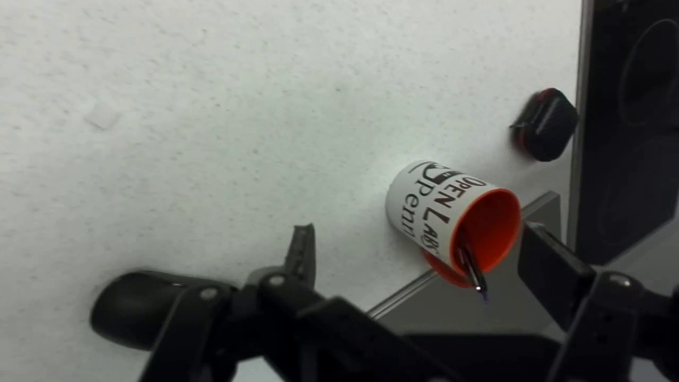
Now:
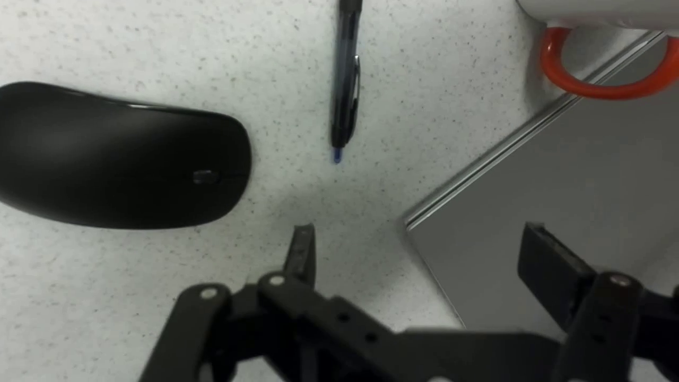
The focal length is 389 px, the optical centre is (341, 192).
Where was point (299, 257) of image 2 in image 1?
on the gripper
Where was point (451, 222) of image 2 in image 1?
hidden
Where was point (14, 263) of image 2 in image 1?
[82, 367]
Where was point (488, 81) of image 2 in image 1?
[385, 264]
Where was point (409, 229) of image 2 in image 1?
hidden
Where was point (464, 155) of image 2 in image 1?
[368, 304]
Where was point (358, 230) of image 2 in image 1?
hidden
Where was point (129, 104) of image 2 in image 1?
[186, 283]
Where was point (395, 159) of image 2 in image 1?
hidden
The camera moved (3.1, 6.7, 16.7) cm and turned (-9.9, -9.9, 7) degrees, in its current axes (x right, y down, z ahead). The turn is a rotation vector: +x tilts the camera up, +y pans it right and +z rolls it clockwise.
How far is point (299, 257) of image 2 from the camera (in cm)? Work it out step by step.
Same point in image 1: it moves with the camera, so can't triangulate
Depth by eye ~ 13.1 cm
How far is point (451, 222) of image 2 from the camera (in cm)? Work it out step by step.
Same point in image 1: hidden, so can't triangulate
Depth by eye ~ 27.1 cm
